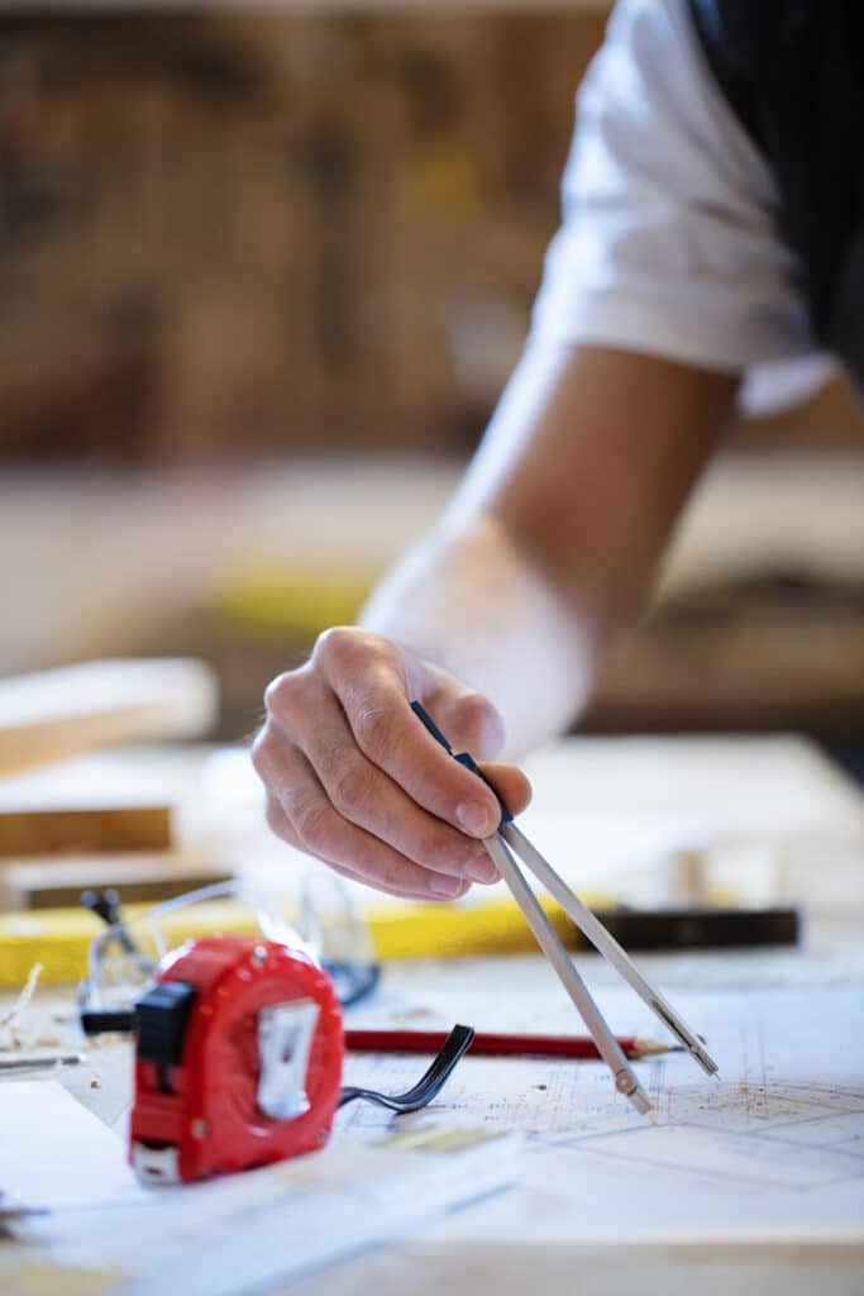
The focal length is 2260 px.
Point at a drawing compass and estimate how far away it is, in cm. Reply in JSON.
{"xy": [586, 924], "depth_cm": 75.1}
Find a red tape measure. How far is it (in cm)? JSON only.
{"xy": [233, 1061], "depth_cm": 65.3}
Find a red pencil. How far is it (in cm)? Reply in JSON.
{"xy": [495, 1043], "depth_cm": 81.3}
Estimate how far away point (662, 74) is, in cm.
111.0
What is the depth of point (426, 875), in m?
0.771
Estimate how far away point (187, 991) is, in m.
0.650
